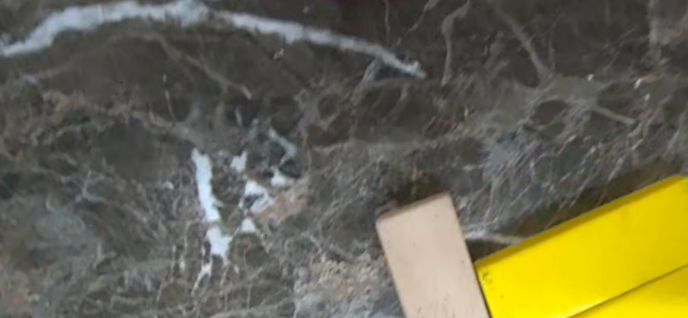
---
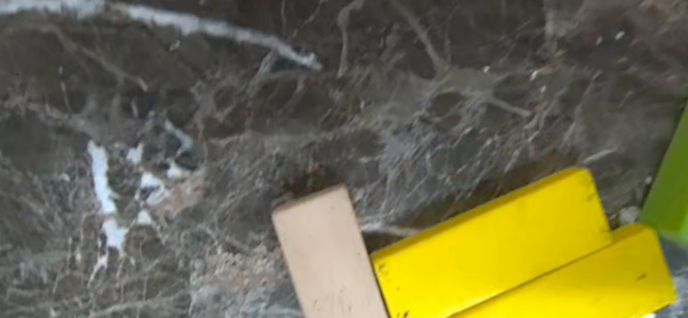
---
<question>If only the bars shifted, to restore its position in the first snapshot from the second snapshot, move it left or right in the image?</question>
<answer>Right.</answer>
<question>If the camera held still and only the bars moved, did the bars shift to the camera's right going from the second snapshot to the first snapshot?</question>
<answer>Yes.</answer>
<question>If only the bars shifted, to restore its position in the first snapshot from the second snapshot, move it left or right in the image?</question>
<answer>Right.</answer>
